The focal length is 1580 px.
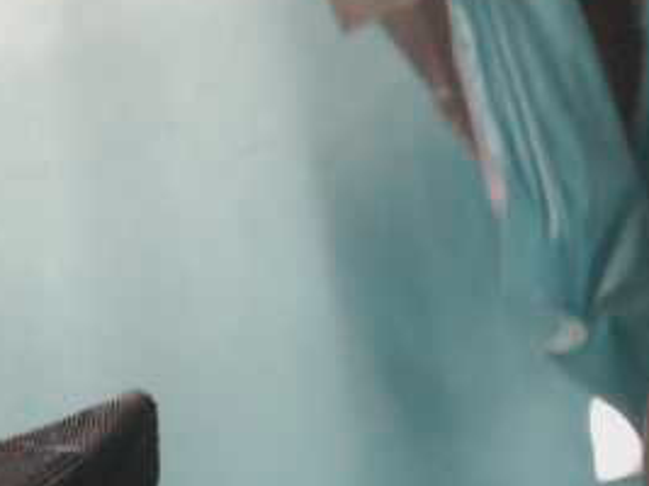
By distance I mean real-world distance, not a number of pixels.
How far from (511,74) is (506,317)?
0.597ft

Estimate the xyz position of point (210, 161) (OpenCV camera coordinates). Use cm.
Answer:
(-2.9, -2.1, 40.7)

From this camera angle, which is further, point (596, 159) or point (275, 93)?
point (275, 93)

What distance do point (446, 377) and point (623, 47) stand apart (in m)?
0.098

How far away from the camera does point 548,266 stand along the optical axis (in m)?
0.192

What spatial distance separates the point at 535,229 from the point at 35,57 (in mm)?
261

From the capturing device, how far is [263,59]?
1.362 ft

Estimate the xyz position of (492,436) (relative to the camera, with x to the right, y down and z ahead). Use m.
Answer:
(0.039, 0.045, 0.366)

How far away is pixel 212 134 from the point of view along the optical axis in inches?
16.13

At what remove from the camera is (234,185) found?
403mm

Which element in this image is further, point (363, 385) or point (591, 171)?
point (363, 385)

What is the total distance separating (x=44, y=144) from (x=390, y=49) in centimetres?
9.3

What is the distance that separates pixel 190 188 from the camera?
40.5 cm

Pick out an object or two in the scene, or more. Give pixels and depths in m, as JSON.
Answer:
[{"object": "bag", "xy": [572, 185], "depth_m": 0.198}]

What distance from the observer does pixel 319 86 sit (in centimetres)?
40.9

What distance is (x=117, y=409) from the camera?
0.495ft

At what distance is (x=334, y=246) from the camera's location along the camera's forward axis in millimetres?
392

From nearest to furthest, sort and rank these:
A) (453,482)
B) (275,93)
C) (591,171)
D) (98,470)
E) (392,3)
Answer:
(98,470)
(591,171)
(392,3)
(453,482)
(275,93)
